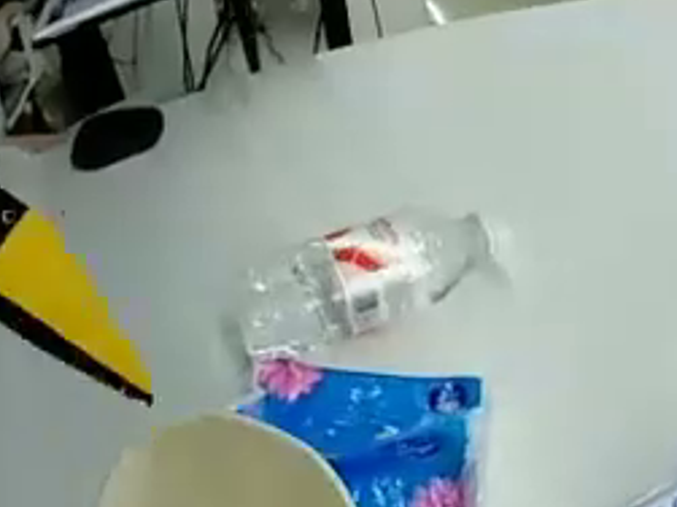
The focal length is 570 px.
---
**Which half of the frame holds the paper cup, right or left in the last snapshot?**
Left.

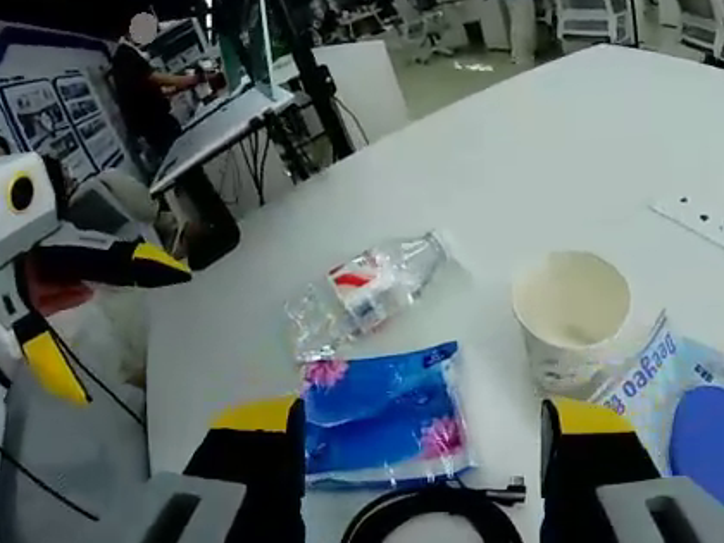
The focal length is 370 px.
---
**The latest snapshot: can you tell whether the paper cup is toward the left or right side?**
Right.

